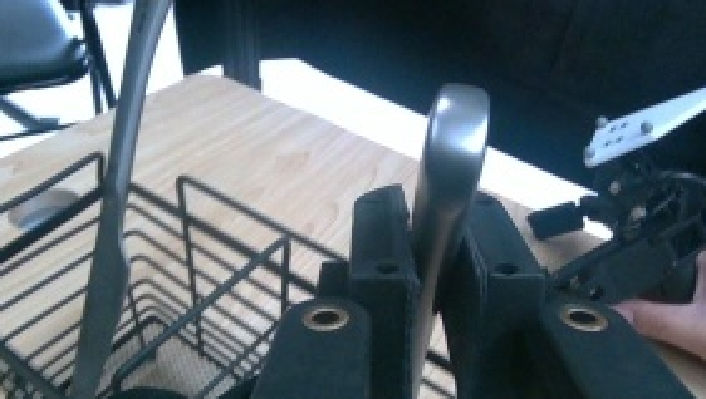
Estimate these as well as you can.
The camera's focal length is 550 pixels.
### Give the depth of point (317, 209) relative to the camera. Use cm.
43.6

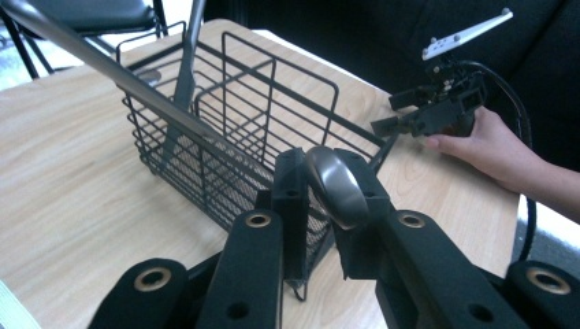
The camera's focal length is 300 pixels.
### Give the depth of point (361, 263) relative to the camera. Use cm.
8.1

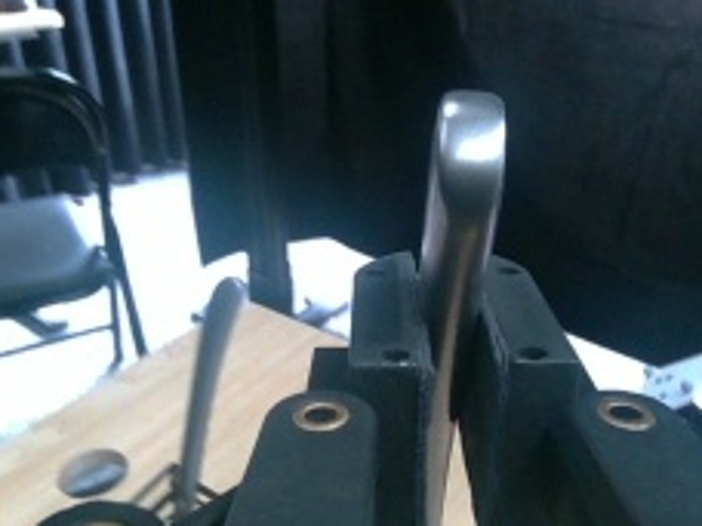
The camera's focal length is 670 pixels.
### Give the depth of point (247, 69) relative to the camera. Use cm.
136.4

